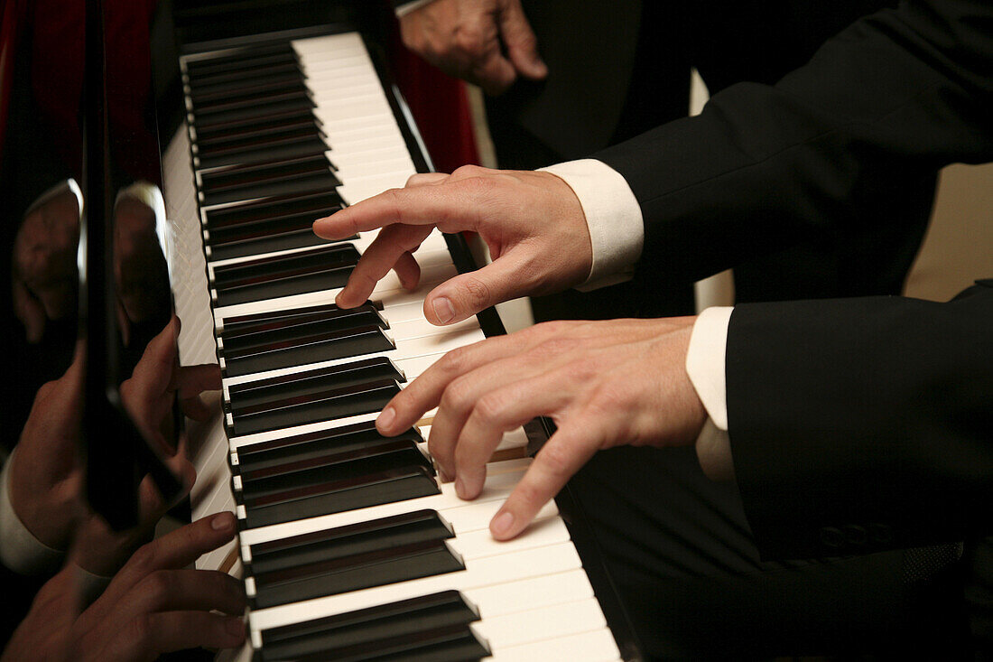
What is the true length of the black piano key at x=356, y=573, not its size in pixels? I need it in cm. -> Approximately 9.1 cm.
If I'm looking through this camera, how far away is the white shirt cuff at x=606, y=219? I need it in cm. -> Approximately 64.9 cm.
